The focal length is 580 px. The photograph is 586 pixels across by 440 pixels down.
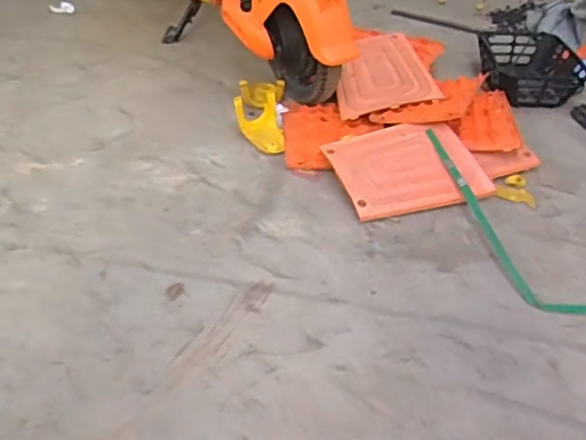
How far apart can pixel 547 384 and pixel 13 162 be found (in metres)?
1.22

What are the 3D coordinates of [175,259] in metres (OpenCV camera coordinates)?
(-0.230, 0.076, 1.136)

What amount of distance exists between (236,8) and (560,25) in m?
1.26

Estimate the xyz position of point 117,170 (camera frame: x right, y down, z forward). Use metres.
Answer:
(-0.415, -0.117, 1.376)

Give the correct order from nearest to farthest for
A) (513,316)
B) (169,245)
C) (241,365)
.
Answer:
1. (241,365)
2. (513,316)
3. (169,245)

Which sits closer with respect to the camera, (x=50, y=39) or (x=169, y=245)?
(x=169, y=245)

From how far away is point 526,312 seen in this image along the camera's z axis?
1068 mm

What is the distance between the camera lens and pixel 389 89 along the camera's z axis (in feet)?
5.06

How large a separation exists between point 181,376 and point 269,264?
28.8 centimetres

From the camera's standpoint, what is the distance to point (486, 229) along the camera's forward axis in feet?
4.03

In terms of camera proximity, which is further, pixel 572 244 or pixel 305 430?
pixel 572 244

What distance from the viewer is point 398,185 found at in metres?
1.31

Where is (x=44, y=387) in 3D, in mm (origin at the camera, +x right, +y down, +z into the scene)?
(-386, 260, 914)

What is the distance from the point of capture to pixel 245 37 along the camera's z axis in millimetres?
1473

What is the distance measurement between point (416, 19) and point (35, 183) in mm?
1500

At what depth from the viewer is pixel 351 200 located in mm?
1263

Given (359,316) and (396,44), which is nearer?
(359,316)

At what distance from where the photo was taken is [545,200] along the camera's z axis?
1358mm

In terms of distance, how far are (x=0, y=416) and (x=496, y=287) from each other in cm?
87.5

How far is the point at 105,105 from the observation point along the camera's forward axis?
1.58 m

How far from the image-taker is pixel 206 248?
1162 mm

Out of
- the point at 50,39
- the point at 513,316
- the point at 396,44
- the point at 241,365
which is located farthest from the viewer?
the point at 50,39

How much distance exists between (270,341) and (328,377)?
121 millimetres
